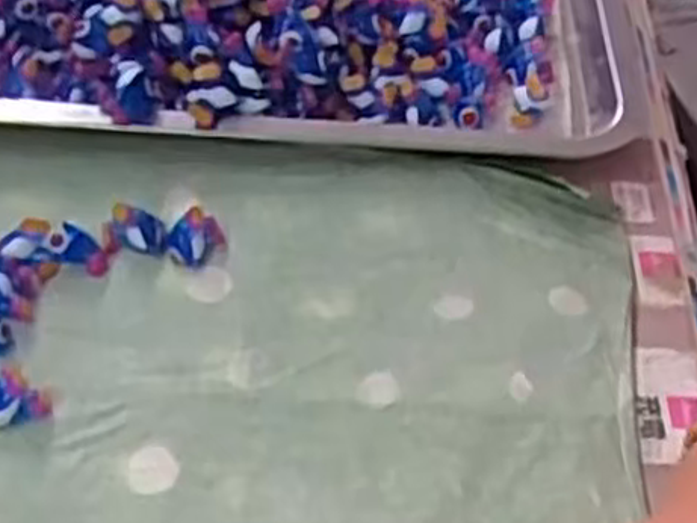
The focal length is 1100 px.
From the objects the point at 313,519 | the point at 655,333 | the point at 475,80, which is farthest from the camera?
the point at 475,80

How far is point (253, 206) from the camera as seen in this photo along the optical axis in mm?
441

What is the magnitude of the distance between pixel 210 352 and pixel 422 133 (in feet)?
0.411

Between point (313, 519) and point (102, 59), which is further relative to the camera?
point (102, 59)

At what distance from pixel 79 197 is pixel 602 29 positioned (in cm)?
25.0

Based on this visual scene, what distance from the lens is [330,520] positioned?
35.2 cm

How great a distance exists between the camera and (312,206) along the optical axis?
1.450ft

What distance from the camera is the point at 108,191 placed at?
44.8cm

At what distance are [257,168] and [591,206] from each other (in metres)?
0.137

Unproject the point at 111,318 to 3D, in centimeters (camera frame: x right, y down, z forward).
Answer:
(-8.6, 2.1, 40.1)

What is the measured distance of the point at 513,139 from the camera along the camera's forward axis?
44.9cm

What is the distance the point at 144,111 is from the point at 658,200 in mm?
215

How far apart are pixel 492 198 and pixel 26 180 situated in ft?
0.612

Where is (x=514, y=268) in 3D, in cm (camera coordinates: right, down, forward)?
(6.5, 0.3, 42.9)

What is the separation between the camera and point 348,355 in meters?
0.395

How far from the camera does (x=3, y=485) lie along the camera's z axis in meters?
0.354

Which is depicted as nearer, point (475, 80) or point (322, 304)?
point (322, 304)

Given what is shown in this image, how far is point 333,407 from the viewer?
38.1cm

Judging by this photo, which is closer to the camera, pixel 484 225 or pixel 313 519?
pixel 313 519

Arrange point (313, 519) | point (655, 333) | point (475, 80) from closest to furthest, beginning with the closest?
1. point (313, 519)
2. point (655, 333)
3. point (475, 80)

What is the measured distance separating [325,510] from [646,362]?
13.4cm

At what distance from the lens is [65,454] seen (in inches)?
14.32

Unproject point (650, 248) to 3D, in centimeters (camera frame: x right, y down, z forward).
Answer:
(12.2, -0.5, 43.9)
